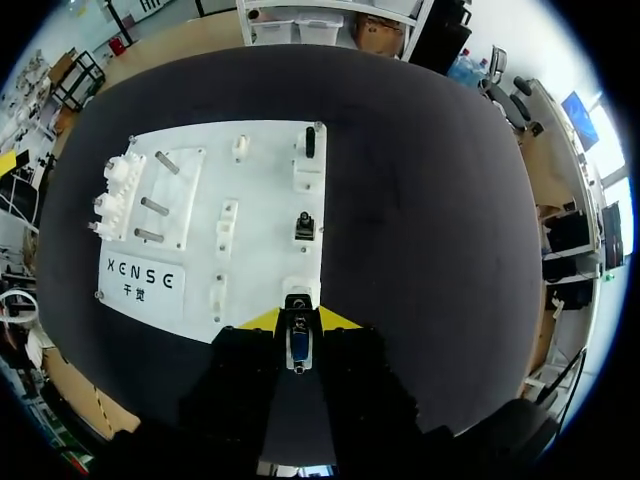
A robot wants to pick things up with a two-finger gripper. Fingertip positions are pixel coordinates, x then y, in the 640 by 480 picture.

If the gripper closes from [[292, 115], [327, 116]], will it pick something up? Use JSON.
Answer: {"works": false, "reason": "misses"}

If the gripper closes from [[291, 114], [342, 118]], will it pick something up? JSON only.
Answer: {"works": false, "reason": "misses"}

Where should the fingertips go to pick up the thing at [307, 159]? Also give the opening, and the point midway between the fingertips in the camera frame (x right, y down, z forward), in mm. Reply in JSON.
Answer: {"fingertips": [[280, 151], [337, 154]], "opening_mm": 55, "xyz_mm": [1, -78, 192]}

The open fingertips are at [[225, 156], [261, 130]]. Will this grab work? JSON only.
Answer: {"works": false, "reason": "slips"}

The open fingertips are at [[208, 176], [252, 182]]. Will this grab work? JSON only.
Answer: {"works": false, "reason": "misses"}

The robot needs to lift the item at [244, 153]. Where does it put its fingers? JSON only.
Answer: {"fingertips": [[228, 147], [256, 150]]}

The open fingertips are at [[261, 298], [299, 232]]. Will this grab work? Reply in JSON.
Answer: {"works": false, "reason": "finger_hits_object"}

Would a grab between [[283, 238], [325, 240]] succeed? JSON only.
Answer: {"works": true}

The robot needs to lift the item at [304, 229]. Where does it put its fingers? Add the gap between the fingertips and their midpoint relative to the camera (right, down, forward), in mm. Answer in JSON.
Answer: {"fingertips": [[284, 227], [326, 232]], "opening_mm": 40, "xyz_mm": [-3, -3, 196]}

